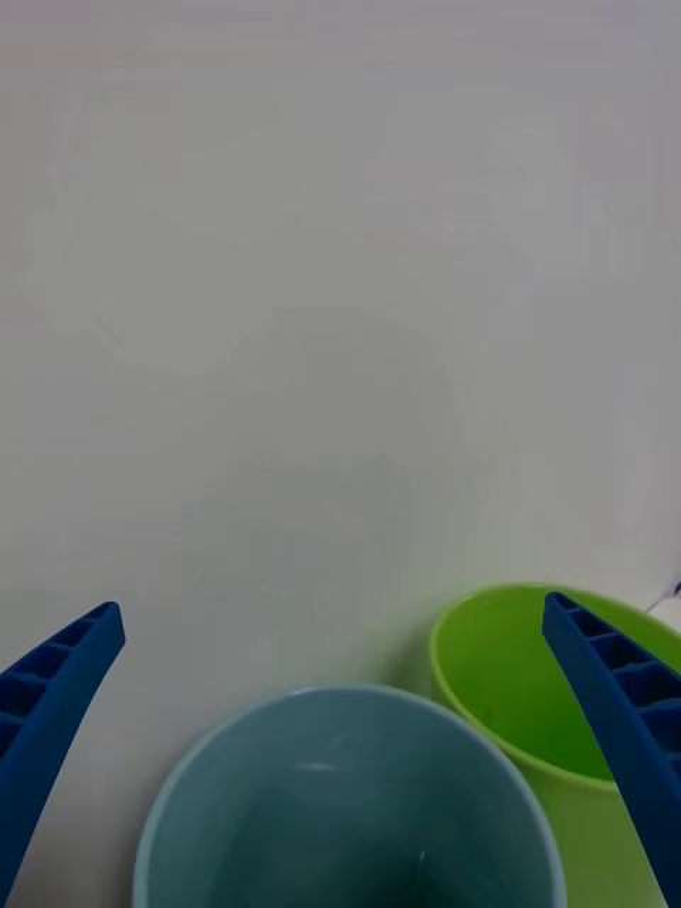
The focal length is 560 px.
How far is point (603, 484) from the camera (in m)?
0.513
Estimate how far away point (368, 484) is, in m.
0.312
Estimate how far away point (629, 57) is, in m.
0.357
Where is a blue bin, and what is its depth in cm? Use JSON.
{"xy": [349, 803], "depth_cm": 30.7}
